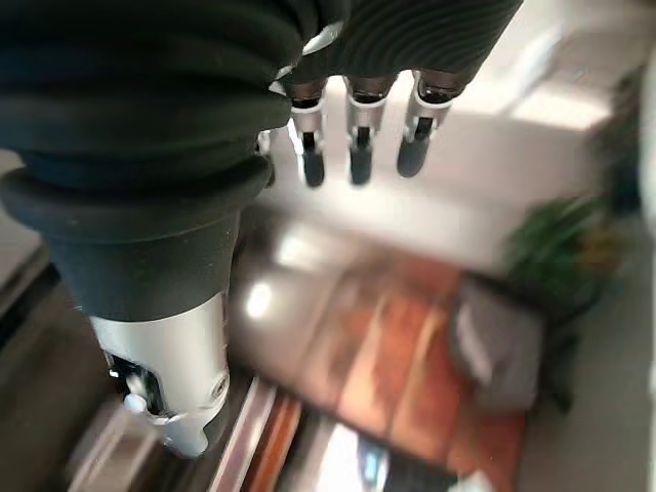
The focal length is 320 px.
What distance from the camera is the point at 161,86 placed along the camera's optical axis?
0.141 feet

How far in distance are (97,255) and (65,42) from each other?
0.168 feet

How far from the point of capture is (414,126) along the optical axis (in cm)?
15.8

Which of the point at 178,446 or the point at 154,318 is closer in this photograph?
the point at 154,318

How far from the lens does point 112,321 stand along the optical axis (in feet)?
0.293

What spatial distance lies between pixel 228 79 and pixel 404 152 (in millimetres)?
149

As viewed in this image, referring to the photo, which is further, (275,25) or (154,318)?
(154,318)

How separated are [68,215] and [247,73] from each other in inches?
1.76

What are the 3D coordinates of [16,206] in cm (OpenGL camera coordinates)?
(-4.3, 0.8, -4.6)

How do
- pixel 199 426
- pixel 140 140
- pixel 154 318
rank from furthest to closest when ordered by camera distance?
pixel 199 426 > pixel 154 318 > pixel 140 140

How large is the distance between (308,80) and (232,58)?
7.1 cm

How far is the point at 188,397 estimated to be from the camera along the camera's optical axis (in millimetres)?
111

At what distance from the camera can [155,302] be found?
83mm

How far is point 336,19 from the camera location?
0.079 metres

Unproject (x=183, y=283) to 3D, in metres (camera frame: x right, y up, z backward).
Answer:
(-0.030, -0.005, -0.076)

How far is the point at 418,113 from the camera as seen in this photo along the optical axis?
148 mm

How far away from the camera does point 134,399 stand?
10.8 cm

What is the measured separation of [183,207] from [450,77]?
4.20 inches

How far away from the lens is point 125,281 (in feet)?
0.265

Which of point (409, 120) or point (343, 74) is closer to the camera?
point (343, 74)

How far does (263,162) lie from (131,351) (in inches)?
2.65

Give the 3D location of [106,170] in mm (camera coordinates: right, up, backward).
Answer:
(-30, 13, -46)

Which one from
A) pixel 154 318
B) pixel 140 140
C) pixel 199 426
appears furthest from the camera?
pixel 199 426
